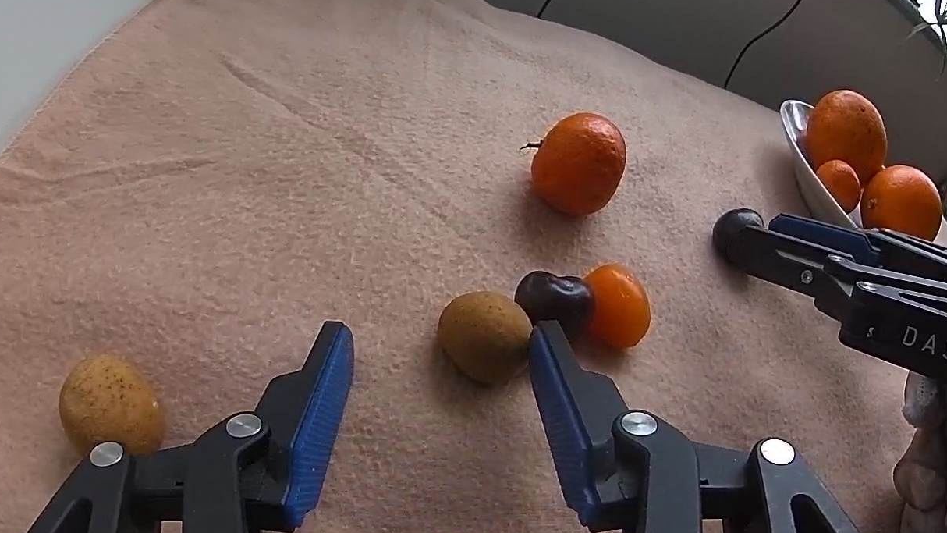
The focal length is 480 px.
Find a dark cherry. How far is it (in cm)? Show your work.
Pixel: (553, 300)
Opposite edges: (518, 282), (591, 316)
Apparent span = √((591 - 518)² + (316 - 282)²) = 81 px
True span ≈ 2.5 cm
Depth = focal length × true span / apparent span = 480 × 2.5 / 81 = 14.8 cm
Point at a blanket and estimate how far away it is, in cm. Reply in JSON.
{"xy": [218, 160], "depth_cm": 16.1}
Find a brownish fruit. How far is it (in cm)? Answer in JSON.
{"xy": [483, 337], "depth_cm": 12.1}
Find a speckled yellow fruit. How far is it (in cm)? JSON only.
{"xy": [111, 403], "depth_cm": 8.1}
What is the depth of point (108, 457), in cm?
6.1
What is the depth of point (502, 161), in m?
0.199
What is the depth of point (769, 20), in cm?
41.2
